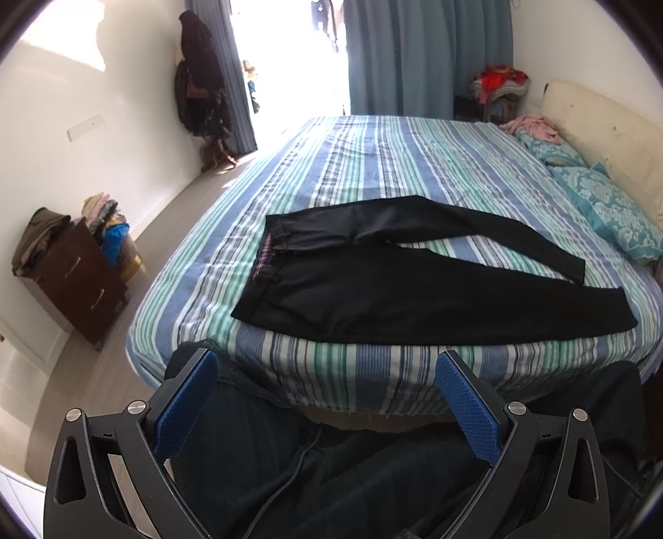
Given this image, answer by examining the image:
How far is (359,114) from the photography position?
223.9 centimetres

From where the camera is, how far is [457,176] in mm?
846

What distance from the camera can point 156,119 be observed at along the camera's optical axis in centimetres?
161.1

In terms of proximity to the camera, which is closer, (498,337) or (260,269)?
(498,337)

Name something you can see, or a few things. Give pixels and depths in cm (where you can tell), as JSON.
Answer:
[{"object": "brown dresser", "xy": [73, 275]}, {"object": "striped bed", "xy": [371, 157], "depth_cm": 98.5}]

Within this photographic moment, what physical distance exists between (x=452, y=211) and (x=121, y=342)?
1.497 meters

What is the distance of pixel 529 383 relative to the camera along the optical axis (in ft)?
1.144

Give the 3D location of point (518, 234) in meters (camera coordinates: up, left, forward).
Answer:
(0.095, -0.493, 0.559)

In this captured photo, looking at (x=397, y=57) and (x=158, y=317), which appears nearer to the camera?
(x=158, y=317)

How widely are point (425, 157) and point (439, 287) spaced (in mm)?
756

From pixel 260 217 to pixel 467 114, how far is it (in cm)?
237.0

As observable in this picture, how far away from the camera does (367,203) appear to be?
0.695 m

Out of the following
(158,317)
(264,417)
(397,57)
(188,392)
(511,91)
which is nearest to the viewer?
(188,392)

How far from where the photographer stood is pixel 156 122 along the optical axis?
1626mm

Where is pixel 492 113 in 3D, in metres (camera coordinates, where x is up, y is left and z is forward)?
(1.478, -1.520, 1.802)

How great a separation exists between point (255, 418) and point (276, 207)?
598 millimetres

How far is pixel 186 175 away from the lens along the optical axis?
85.97 inches

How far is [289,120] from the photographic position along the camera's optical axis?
3.076 meters
